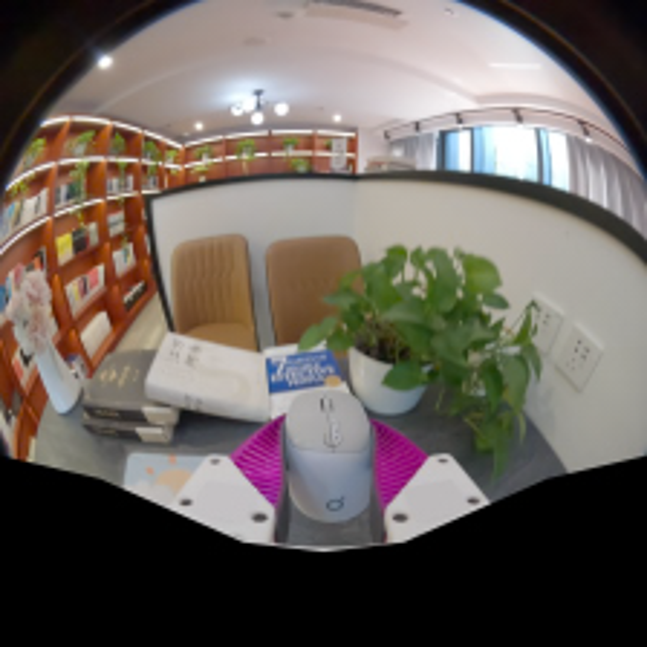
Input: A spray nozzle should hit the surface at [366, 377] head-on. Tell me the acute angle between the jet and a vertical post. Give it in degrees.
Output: 79
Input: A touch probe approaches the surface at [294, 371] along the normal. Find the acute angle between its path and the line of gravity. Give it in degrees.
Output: 1
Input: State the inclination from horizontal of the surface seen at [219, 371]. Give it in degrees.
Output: 22
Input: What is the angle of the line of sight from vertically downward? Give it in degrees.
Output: 59
